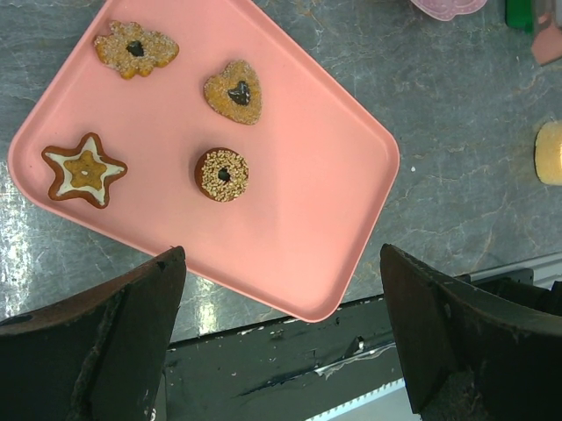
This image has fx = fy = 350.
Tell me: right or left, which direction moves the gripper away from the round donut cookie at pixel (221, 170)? right
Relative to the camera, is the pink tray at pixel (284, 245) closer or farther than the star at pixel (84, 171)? farther
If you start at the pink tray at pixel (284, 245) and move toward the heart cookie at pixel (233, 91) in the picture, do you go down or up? up
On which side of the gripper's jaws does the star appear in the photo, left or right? left
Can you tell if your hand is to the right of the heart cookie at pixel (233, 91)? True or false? True.
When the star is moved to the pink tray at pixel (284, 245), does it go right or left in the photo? right
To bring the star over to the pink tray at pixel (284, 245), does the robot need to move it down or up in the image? down
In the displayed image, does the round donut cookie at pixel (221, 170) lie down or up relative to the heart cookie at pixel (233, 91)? down
